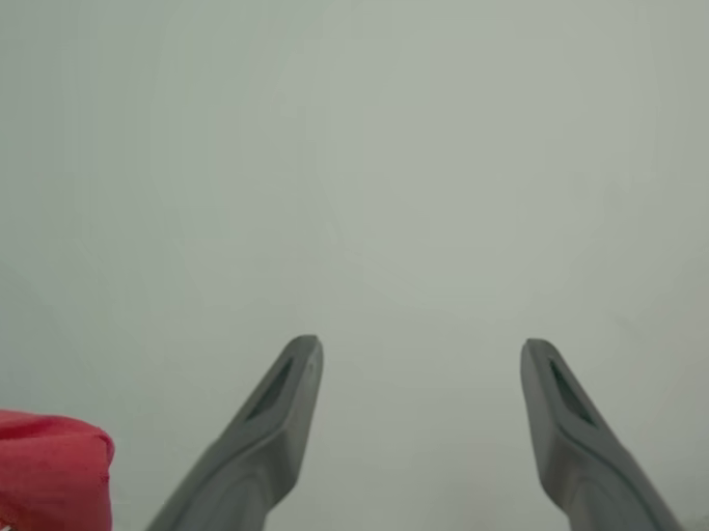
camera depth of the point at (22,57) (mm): 774
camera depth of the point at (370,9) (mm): 616
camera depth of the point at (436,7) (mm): 592
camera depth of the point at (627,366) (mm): 583
